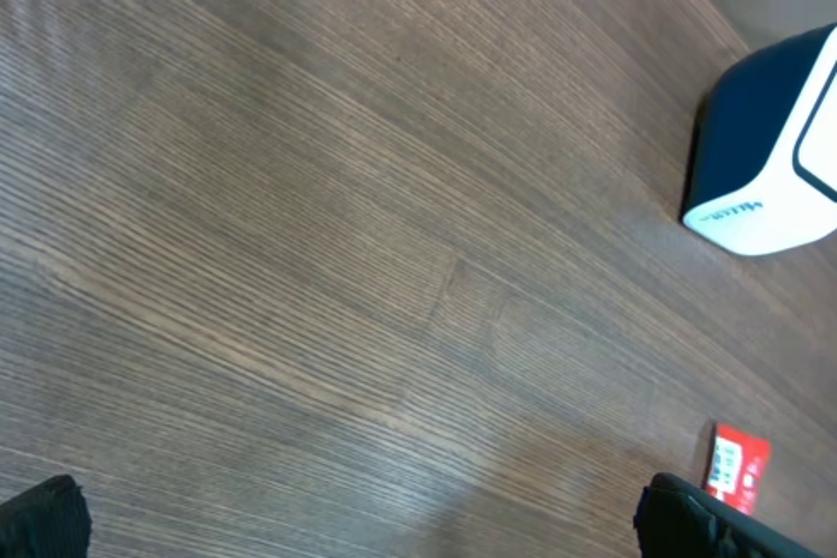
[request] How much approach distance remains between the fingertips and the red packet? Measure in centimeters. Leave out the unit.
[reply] 23.9
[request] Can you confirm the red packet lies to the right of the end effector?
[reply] Yes
